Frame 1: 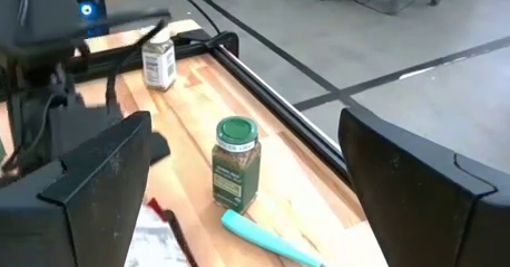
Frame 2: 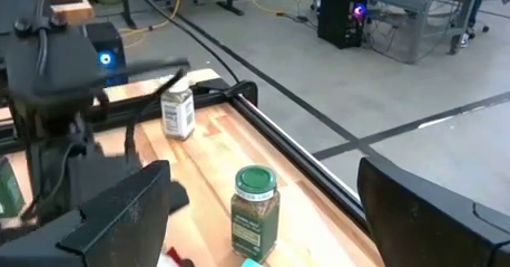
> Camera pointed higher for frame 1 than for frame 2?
no
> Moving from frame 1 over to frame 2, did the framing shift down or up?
up
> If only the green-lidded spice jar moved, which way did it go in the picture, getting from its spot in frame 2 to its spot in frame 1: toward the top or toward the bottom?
toward the top
